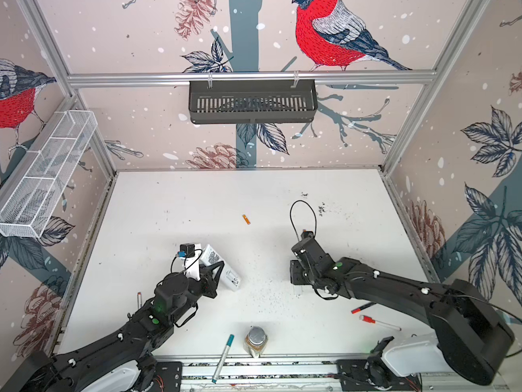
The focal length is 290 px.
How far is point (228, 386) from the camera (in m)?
0.74
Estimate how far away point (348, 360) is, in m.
0.76
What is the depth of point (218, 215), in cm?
109.6
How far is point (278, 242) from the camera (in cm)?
100.0
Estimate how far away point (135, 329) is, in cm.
59.6
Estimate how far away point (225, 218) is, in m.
1.09
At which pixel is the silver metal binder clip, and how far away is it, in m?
(256, 338), 0.707 m
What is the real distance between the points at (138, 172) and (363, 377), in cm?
110.4
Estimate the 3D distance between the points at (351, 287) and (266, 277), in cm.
36.8
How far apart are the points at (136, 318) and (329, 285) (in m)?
0.42
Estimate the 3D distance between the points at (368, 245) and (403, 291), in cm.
51.4
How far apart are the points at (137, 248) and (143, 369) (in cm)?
44.2
